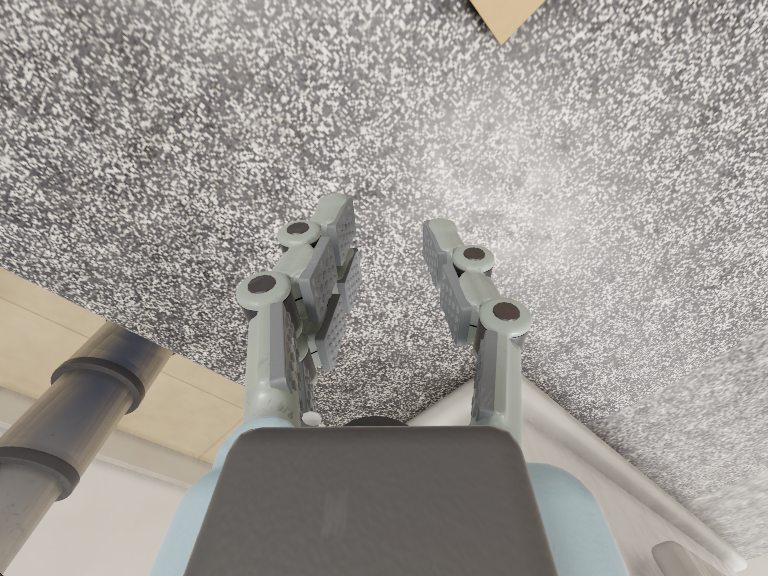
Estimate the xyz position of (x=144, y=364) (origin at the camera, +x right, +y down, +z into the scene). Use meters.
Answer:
(-0.452, 0.144, 0.632)

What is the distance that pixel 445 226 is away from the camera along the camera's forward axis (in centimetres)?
13.7

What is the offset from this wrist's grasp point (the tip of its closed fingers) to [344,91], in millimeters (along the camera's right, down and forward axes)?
(-39, -165, 166)

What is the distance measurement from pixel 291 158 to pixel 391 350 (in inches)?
11.41

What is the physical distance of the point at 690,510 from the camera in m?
0.846

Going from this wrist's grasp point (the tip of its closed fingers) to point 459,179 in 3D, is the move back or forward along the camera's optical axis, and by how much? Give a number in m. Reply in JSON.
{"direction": "forward", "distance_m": 0.216}

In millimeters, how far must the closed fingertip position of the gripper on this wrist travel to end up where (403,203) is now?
241

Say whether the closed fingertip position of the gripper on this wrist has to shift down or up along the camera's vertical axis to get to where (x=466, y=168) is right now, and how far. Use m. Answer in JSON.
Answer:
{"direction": "up", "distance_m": 0.110}

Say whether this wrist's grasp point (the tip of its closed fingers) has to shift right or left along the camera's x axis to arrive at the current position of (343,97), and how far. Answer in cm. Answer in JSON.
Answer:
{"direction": "left", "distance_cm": 4.1}

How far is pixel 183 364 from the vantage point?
1.561m

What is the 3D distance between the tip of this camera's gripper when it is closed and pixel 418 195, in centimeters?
24.1

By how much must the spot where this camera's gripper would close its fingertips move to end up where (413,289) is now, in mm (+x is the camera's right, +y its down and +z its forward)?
(36, 19, 291)

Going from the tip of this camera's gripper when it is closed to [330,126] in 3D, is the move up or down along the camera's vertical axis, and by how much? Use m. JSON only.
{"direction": "up", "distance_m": 0.140}

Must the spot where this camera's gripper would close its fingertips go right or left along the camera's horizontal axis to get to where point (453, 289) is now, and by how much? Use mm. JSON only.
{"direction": "right", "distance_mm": 20}

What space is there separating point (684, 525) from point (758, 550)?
1.923 feet

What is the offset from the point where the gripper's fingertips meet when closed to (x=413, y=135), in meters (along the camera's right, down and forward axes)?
(0.027, -0.135, 0.190)

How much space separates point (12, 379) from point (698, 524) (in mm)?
2592

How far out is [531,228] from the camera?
15.62 inches

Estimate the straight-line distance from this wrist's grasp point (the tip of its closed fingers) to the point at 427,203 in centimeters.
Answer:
24.6

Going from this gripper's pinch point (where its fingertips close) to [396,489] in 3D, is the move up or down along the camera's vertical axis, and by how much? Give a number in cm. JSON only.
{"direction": "down", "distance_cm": 3.6}
